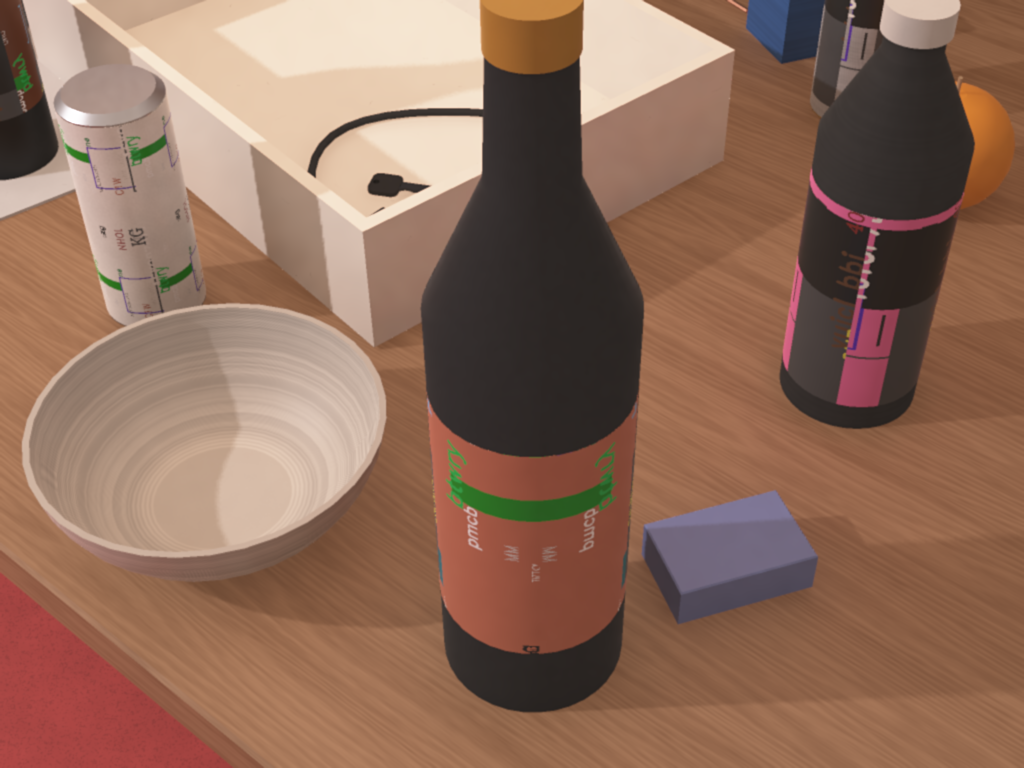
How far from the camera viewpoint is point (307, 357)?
701 millimetres

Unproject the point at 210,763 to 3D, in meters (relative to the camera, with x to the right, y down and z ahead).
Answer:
(-0.281, 0.353, 1.353)

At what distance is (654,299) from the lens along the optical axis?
78.5cm

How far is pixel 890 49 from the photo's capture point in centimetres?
59.9

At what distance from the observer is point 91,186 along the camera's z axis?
2.314 feet

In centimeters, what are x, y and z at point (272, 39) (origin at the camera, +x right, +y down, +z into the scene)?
(-16.2, -23.3, 98.1)

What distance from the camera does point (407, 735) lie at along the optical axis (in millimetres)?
587

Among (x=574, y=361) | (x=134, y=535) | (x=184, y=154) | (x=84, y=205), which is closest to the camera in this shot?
(x=574, y=361)

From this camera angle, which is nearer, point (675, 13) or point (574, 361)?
point (574, 361)

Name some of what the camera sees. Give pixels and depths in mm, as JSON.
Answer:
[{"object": "block", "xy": [728, 556], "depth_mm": 625}, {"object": "bottle", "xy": [532, 386], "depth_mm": 469}]

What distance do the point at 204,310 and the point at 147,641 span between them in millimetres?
165

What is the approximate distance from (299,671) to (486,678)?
0.270 ft

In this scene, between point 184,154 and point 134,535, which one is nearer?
point 134,535

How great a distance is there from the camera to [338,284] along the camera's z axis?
0.755 metres

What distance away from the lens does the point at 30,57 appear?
843 millimetres

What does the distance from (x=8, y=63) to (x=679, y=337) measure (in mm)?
411

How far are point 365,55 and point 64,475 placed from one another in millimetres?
418

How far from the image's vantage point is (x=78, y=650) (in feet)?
4.754
